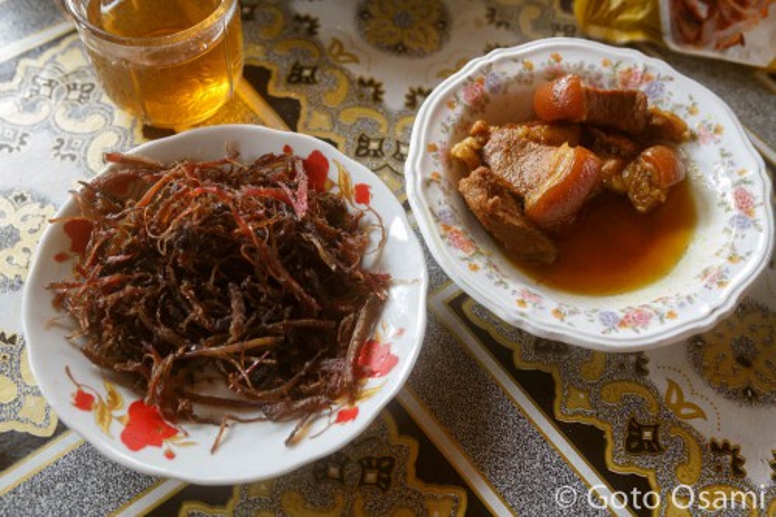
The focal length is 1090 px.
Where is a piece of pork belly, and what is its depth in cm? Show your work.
Position in the image: (542, 174)
Endpoints: (486, 143), (587, 197)
Span in the image = sqrt((587 - 486)**2 + (197 - 143)**2) = 115 px
Physical span ~ 6.2 cm
Distance = focal length * physical span / span in the image = 1090 * 6.2 / 115 = 58.8 cm
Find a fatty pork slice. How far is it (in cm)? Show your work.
Position in the image: (590, 104)
Endpoints: (534, 95), (646, 114)
Span in the image = sqrt((646 - 534)**2 + (114 - 95)**2) = 114 px
Physical span ~ 6.4 cm
Distance = focal length * physical span / span in the image = 1090 * 6.4 / 114 = 61.2 cm
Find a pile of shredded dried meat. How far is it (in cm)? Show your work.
Position in the image: (224, 284)
Endpoints: (65, 222), (370, 331)
Span in the image = sqrt((370 - 65)**2 + (331 - 222)**2) = 324 px
Physical span ~ 15.9 cm
Distance = focal length * physical span / span in the image = 1090 * 15.9 / 324 = 53.5 cm
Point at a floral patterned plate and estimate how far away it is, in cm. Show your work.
Position in the image: (253, 440)
Endpoints: (64, 418), (418, 244)
Span in the image = sqrt((418 - 64)**2 + (418 - 244)**2) = 394 px
Physical span ~ 18.5 cm
Distance = focal length * physical span / span in the image = 1090 * 18.5 / 394 = 51.2 cm
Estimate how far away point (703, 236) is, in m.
0.59
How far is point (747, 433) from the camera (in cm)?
56.5
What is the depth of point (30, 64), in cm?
68.1
